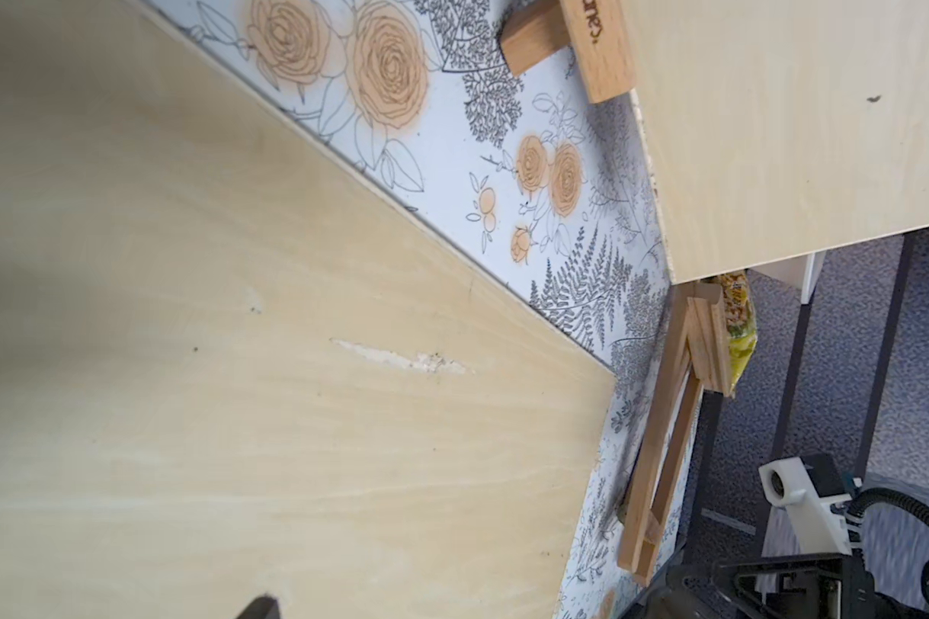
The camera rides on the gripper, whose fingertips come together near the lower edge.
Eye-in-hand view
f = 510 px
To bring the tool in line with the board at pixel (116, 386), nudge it left.
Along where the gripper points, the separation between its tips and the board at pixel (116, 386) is 4.3 cm.
